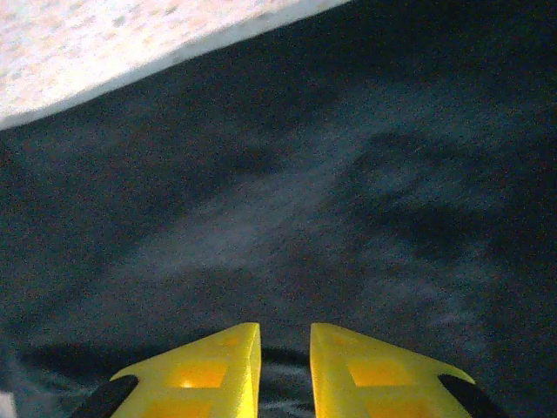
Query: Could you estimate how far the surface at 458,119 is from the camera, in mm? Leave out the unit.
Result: 89
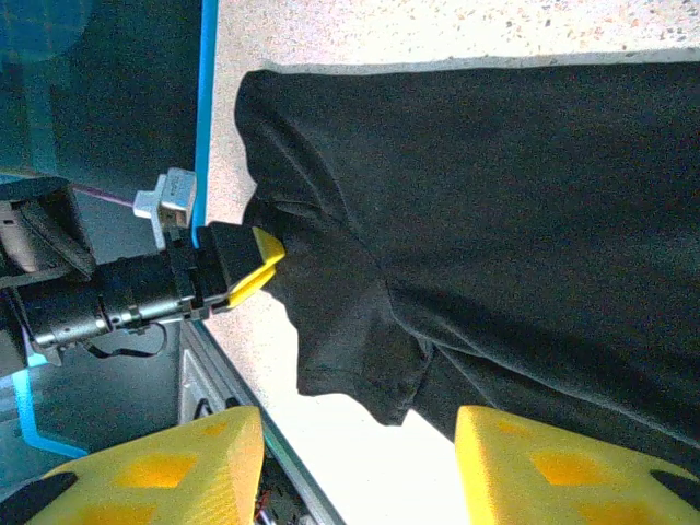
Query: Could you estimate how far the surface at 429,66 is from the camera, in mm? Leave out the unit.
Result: 268
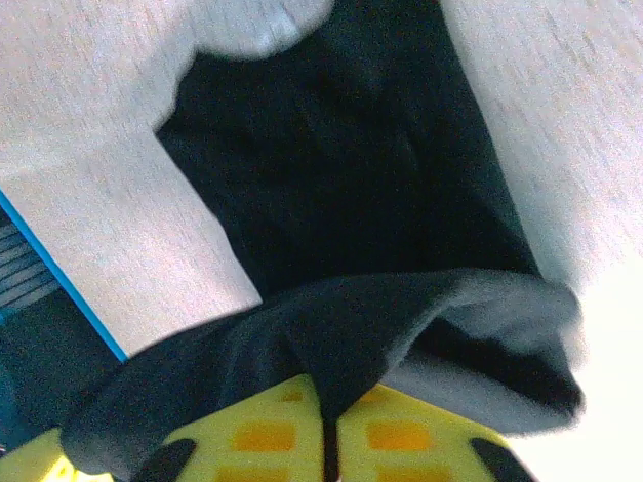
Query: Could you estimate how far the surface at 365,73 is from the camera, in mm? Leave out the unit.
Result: 204
